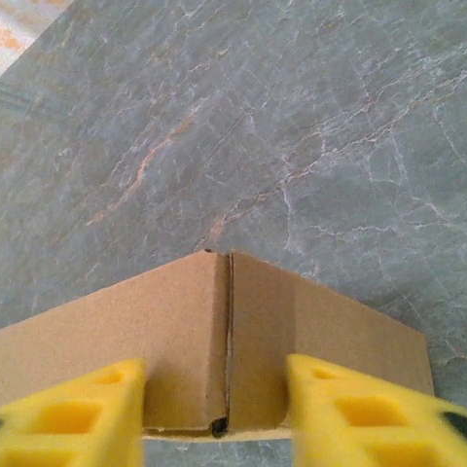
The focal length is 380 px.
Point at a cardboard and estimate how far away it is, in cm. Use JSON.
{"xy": [215, 321], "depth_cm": 8.7}
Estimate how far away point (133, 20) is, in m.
0.395
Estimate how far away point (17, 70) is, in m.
0.619
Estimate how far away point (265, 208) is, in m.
0.252
